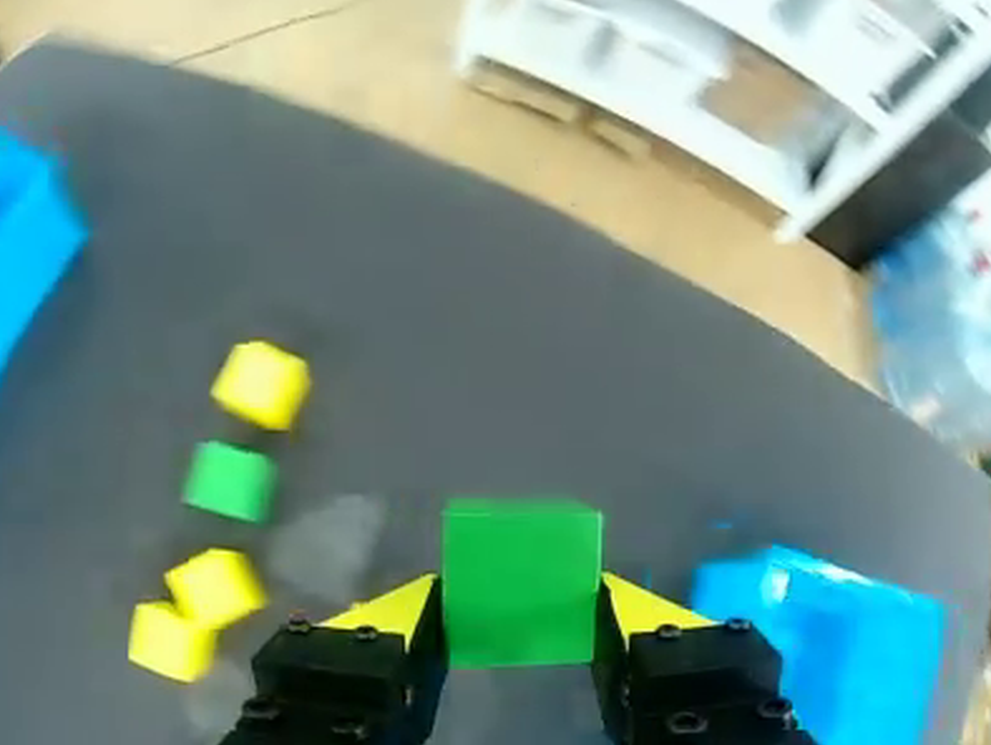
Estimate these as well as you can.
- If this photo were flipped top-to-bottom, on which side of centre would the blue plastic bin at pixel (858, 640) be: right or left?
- right
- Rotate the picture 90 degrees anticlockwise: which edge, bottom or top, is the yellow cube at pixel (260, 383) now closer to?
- bottom
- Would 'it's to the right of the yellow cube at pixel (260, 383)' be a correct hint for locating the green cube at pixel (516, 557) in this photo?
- yes
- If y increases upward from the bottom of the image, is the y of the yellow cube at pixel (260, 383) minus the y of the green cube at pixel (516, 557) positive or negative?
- positive
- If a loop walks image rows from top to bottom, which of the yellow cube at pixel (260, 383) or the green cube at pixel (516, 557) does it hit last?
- the green cube
